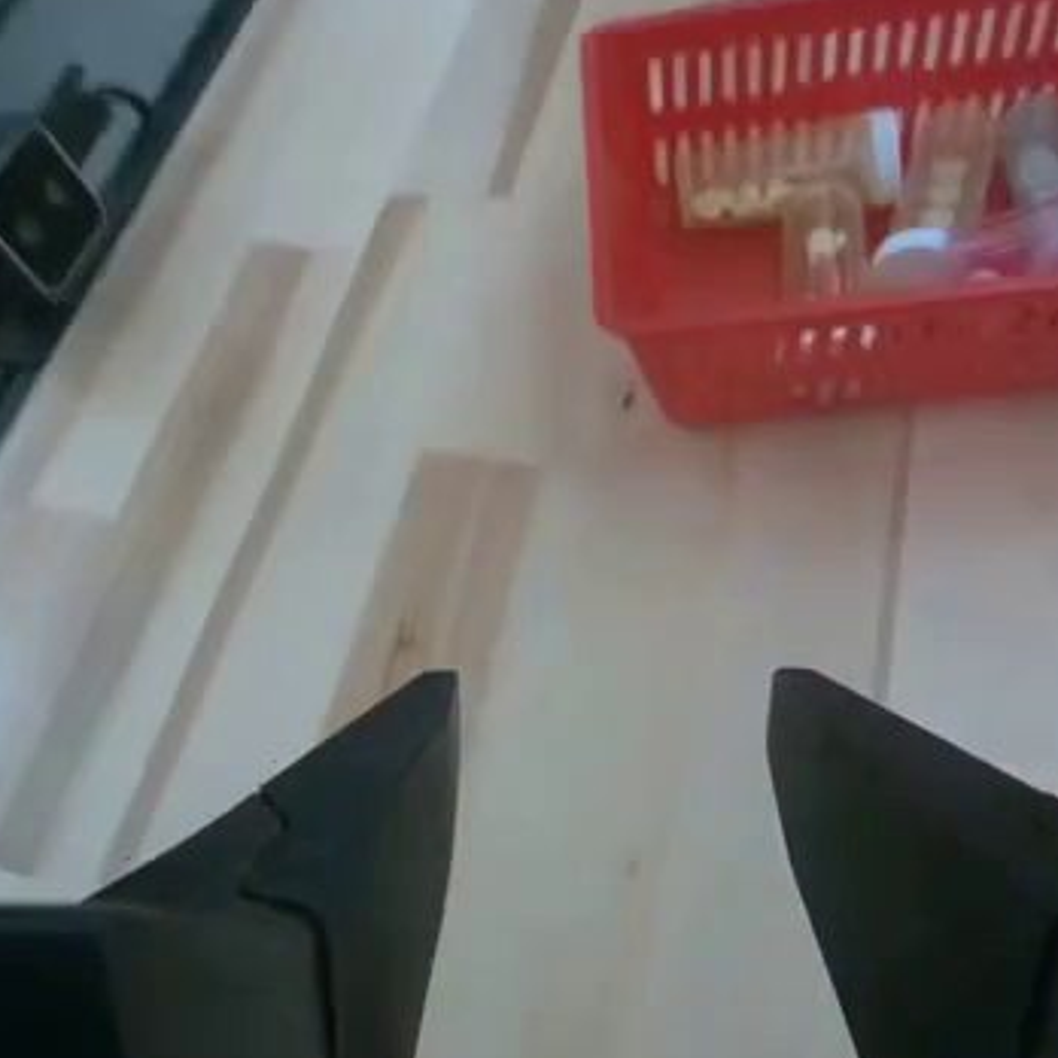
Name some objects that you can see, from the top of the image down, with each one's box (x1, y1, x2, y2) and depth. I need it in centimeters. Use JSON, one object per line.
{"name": "clear plastic bottle", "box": [894, 97, 997, 231], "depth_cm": 28.6}
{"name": "clear plastic bottle", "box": [678, 109, 903, 228], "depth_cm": 30.2}
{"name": "clear plastic bottle", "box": [781, 179, 866, 301], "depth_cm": 28.8}

